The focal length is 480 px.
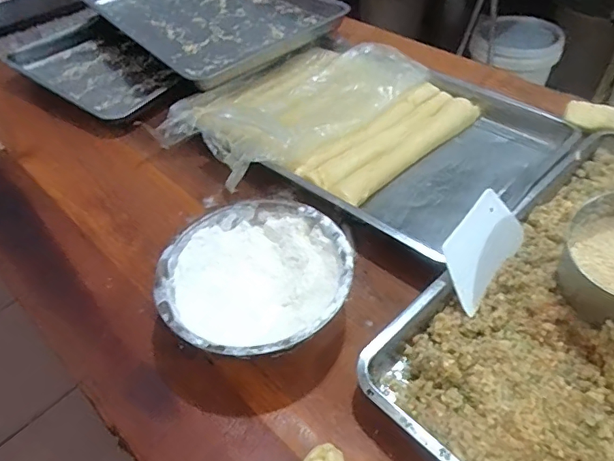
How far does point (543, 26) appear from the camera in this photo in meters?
1.616

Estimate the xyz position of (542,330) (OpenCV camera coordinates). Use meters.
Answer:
(0.264, 0.112, 0.537)

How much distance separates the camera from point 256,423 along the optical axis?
510 mm

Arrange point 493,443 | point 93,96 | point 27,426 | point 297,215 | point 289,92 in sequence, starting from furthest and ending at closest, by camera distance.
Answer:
point 27,426, point 93,96, point 289,92, point 297,215, point 493,443

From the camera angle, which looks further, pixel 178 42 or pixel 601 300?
pixel 178 42

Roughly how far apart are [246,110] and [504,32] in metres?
1.207

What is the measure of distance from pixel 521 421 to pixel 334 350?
208mm

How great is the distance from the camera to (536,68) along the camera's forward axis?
67.22 inches

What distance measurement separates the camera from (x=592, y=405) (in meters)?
0.473

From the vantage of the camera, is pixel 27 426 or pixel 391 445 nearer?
pixel 391 445

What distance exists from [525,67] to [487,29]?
0.223 metres

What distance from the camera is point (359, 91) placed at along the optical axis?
0.853m

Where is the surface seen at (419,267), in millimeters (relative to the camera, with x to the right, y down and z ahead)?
(144, 47, 612)

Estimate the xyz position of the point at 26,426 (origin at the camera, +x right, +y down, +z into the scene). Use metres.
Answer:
(-0.711, 0.497, 1.213)

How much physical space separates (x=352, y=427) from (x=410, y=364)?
94 millimetres

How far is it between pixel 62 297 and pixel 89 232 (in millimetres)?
801

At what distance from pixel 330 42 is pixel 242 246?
57.1 cm

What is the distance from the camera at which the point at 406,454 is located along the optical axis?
0.478 metres

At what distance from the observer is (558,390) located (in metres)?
0.493

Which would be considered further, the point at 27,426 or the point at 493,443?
the point at 27,426

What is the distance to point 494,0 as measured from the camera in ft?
5.000

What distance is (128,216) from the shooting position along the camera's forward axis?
0.777 meters

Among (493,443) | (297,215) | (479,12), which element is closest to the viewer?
(493,443)
